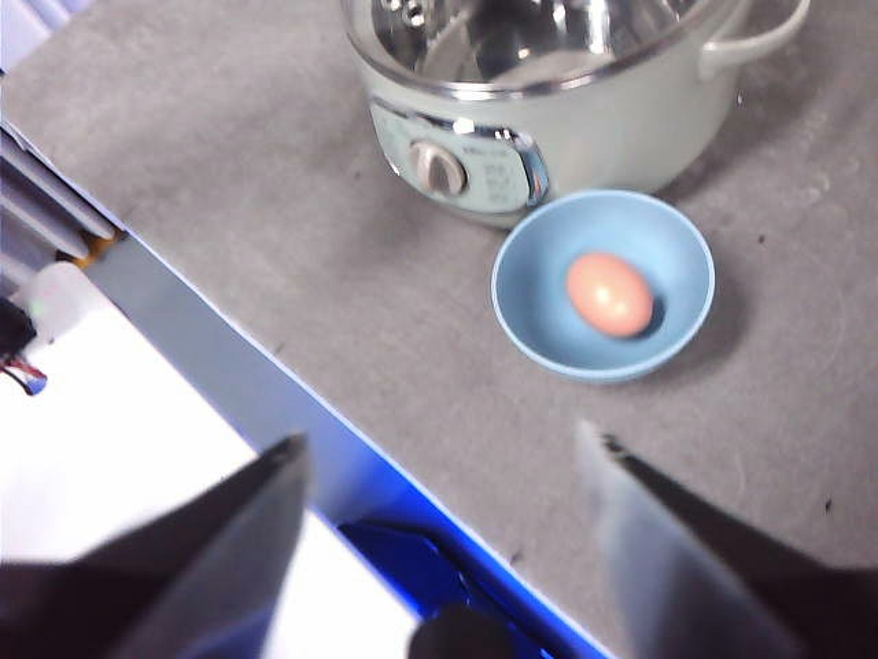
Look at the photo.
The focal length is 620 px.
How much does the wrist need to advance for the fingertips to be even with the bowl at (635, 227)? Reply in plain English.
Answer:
The forward offset of the bowl at (635, 227) from the gripper's fingertips along the gripper's axis is 25.4 cm.
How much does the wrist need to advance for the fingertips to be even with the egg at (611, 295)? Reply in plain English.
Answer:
The forward offset of the egg at (611, 295) from the gripper's fingertips along the gripper's axis is 22.2 cm.
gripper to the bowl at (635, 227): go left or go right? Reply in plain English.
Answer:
The bowl at (635, 227) is positioned to the gripper's right.
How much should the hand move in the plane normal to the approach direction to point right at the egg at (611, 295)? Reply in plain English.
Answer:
To line the gripper up with the egg at (611, 295) in its own frame, it should move 9.3 cm right and 3.9 cm down.
